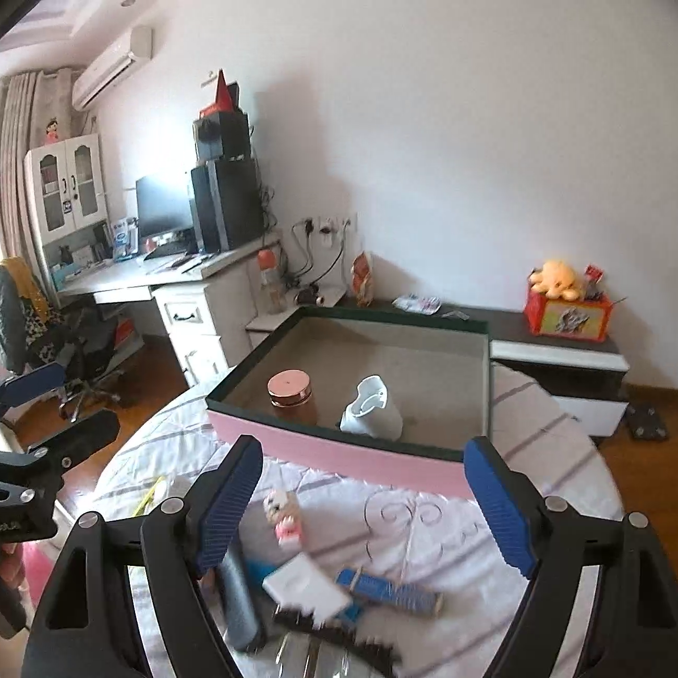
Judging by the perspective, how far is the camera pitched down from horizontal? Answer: 28°.
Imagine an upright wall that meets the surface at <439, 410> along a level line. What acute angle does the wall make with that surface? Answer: 86°.
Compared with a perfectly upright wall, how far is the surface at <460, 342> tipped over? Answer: 13°.
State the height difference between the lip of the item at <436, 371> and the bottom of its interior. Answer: 4.8 cm.
